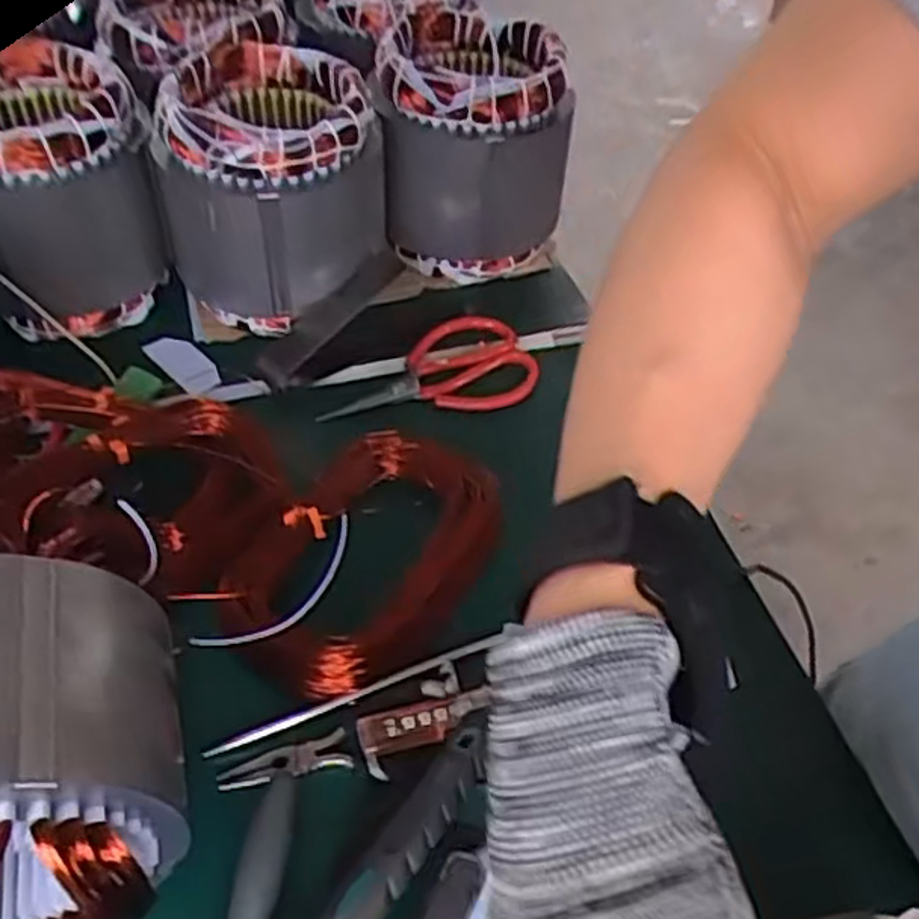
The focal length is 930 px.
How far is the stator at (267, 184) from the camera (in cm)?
66.0
